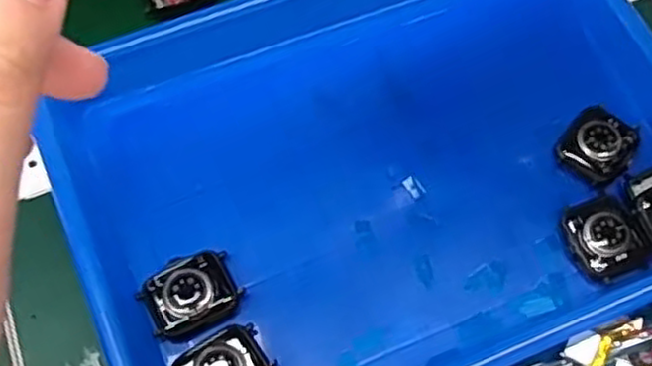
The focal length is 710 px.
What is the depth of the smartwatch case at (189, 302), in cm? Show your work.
Opposite edges: (138, 299), (226, 256)
True span: about 4.8 cm
Span in pixels = sqrt((226 - 138)^2 + (299 - 256)^2) = 98 px
Depth = focal length * true span / span in pixels = 710 * 4.8 / 98 = 34.8 cm
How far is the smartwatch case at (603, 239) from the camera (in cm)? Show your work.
Opposite edges: (581, 202), (616, 279)
True span: about 4.3 cm
Span in pixels = sqrt((616 - 581)^2 + (279 - 202)^2) = 85 px
Depth = focal length * true span / span in pixels = 710 * 4.3 / 85 = 35.9 cm
